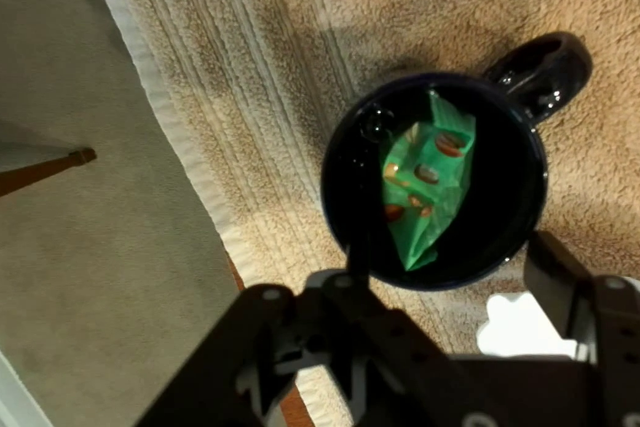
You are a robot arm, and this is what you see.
### Which way would a fan aimed from the green packet at pixel [427, 159] at the black mug push the air, right or left as seen by the camera?
right

### If the two vertical halves of the frame changed places, would the green packet at pixel [427, 159] be found to the left of the centre line?
yes

### In pixel coordinates where y counts downward from the top row, which of the black mug or the green packet at pixel [427, 159] has the larger y value?
the green packet

### Which of the black mug or the green packet at pixel [427, 159] sits with a smaller gap to the image's lower border?
the green packet

### To slide the black mug away from the centre of the photo, which side of it should I push, left or right?
left

